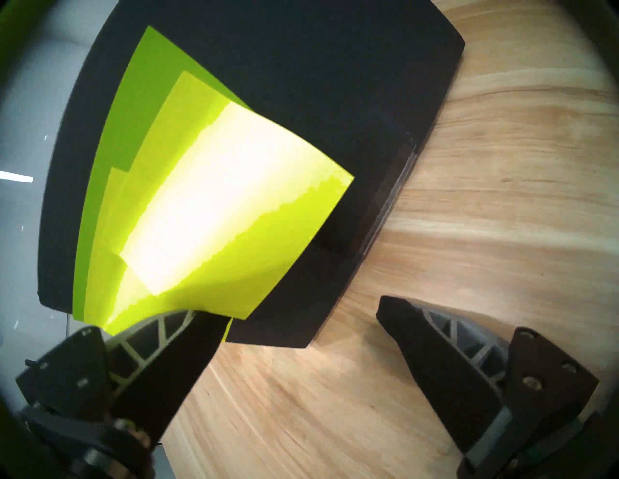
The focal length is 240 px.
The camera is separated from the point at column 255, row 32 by 7 centimetres.
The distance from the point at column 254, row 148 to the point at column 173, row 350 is 7 centimetres.
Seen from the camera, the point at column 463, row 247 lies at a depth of 11 centimetres.
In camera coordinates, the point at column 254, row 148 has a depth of 8 centimetres.
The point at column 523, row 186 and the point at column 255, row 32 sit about 13 centimetres from each other.
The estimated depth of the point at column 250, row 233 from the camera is 9 centimetres.
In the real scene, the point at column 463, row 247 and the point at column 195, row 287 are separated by 12 centimetres, point to point.
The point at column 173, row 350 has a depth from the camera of 7 centimetres.
